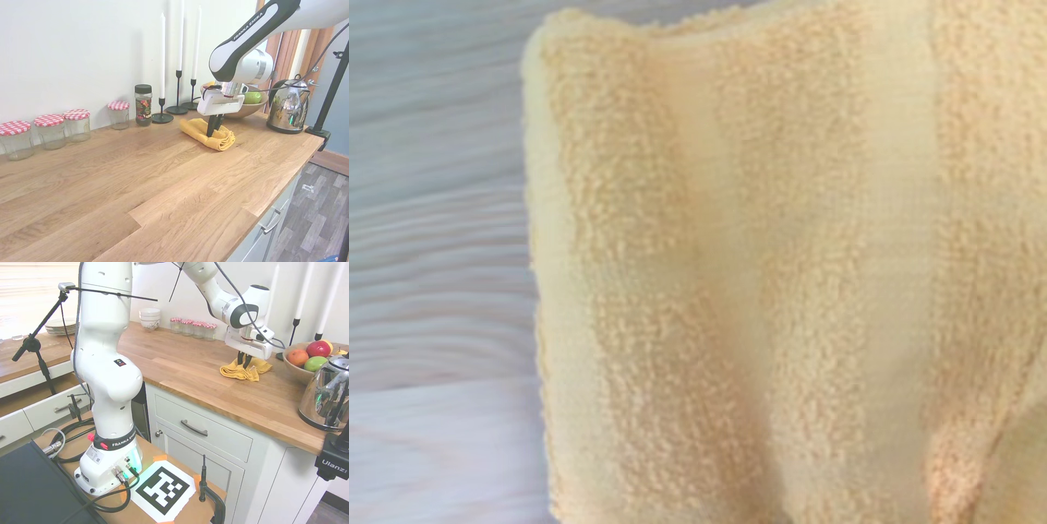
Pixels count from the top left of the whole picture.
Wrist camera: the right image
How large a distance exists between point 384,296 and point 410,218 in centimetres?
2.3

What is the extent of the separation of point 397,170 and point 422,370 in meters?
0.056

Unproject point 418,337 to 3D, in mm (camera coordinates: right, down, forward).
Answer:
(-78, 19, 177)

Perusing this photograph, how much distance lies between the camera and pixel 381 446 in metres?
0.174

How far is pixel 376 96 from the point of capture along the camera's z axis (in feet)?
0.618

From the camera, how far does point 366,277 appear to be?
0.594 feet

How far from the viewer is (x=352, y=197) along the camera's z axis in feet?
0.606

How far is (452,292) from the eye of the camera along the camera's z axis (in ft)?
0.584

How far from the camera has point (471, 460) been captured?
171mm

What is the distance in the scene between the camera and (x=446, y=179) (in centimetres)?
18.2

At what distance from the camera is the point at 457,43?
0.188 meters

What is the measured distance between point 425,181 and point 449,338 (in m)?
0.044

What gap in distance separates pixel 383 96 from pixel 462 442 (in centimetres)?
10.0

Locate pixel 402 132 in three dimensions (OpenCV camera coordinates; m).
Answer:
(-0.086, -0.038, 0.186)
